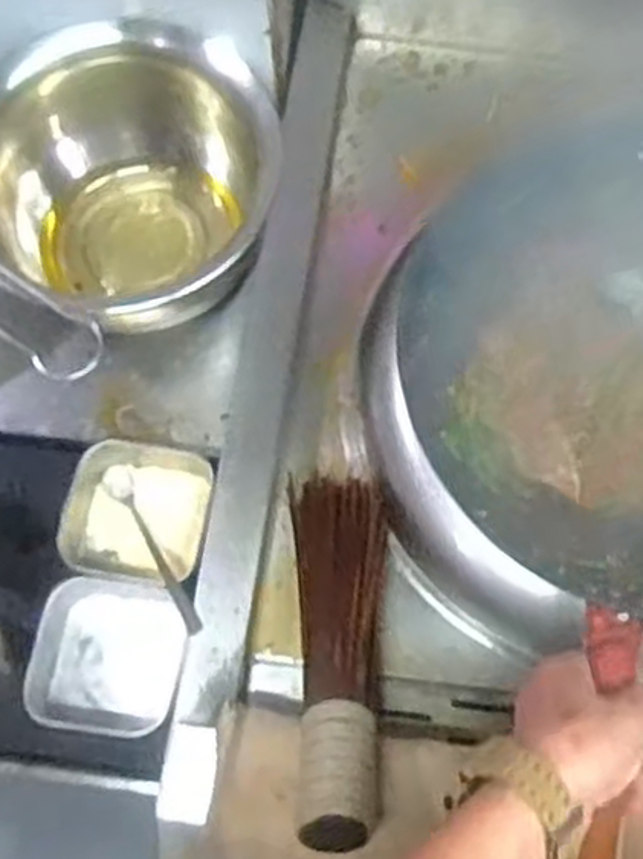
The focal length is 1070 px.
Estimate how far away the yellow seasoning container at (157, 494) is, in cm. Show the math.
Opposite edges: (60, 512), (209, 511)
Physical span parallel to the image plane ≈ 12.0 cm
Span in pixels = sqrt((209 - 60)^2 + (512 - 511)^2) = 149 px
Depth = focal length * physical span / span in pixels = 1070 * 12.0 / 149 = 86.2 cm
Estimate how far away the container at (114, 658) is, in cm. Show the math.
Opposite edges: (124, 581), (87, 734)
Physical span parallel to the image plane ≈ 12.1 cm
Span in pixels = sqrt((124 - 87)^2 + (734 - 581)^2) = 157 px
Depth = focal length * physical span / span in pixels = 1070 * 12.1 / 157 = 82.5 cm
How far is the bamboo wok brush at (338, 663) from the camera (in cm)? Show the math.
Opposite edges: (338, 476), (338, 854)
Physical span parallel to the image plane ≈ 26.7 cm
Span in pixels = 854 - 476 = 378 px
Depth = focal length * physical span / span in pixels = 1070 * 26.7 / 378 = 75.6 cm
